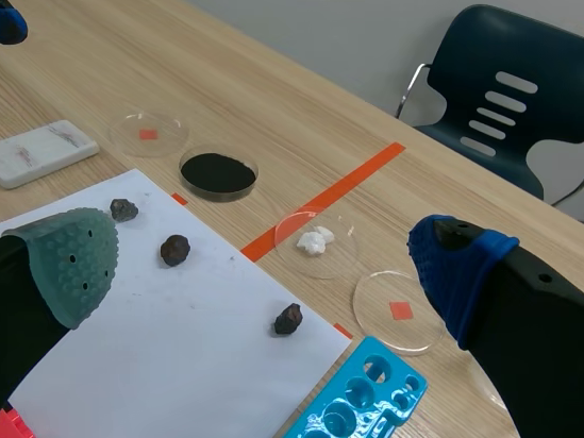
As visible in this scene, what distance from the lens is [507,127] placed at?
3.836ft

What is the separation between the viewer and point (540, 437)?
0.253 ft

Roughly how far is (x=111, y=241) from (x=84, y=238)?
1.2cm

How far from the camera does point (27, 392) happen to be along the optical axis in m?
0.29

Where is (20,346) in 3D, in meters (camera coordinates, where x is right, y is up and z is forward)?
(-0.056, -0.026, 0.087)

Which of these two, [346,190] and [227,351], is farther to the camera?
[346,190]

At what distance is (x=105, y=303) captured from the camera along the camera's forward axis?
347 mm

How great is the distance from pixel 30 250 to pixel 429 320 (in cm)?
37.6

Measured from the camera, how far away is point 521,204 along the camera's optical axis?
0.57m

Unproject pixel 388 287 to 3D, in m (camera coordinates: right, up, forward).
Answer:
(0.098, -0.069, 0.419)

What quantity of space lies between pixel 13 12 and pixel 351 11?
1178mm

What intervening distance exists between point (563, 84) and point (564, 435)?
3.888 ft

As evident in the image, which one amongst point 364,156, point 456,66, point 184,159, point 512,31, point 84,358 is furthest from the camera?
point 456,66

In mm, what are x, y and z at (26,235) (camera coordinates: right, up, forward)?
(-56, -3, 89)

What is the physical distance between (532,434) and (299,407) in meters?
0.26

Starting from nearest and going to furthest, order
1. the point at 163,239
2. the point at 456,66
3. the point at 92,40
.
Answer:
the point at 163,239 → the point at 92,40 → the point at 456,66

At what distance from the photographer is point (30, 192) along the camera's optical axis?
41.4cm

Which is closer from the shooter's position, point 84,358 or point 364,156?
point 84,358

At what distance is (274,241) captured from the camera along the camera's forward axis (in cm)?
43.1

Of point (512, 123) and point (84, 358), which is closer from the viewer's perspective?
point (84, 358)

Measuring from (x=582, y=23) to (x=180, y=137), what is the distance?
45.83 inches

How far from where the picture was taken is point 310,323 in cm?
37.2

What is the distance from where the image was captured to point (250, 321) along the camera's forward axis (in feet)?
1.19
